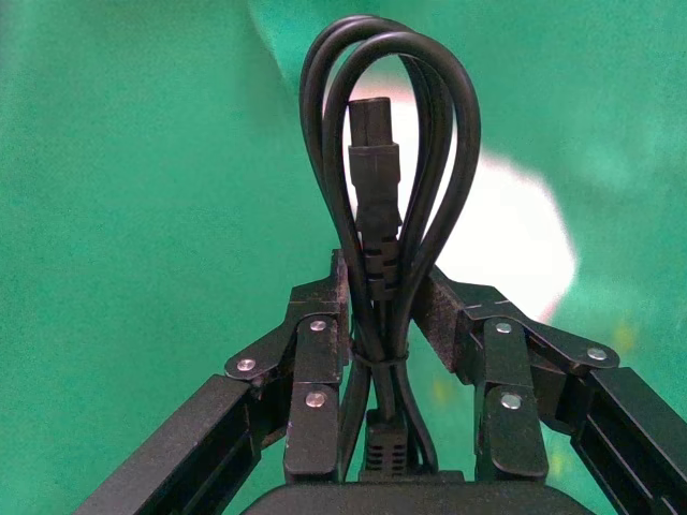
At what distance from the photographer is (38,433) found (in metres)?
0.334

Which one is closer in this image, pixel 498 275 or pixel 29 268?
pixel 498 275

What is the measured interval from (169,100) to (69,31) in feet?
0.260

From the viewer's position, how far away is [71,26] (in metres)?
0.278

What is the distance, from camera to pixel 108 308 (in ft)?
0.978

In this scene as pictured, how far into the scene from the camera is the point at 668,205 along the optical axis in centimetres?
20.6

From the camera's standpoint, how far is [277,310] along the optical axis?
0.268 metres

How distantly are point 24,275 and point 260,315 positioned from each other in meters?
0.171

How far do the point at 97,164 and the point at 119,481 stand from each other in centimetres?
24.9

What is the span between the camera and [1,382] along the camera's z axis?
0.335 metres

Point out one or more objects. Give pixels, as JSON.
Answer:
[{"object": "thick black looped power cord", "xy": [388, 162]}]

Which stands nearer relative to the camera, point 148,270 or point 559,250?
point 559,250

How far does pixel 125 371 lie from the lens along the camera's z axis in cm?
30.4

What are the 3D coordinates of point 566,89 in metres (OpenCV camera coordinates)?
(0.103, -0.078, 0.214)

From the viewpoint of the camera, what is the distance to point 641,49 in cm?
20.3

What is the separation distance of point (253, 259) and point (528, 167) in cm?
15.3

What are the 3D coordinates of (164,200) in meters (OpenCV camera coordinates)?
(-0.104, -0.034, 0.276)

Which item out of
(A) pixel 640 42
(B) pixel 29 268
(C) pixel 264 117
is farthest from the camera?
(B) pixel 29 268
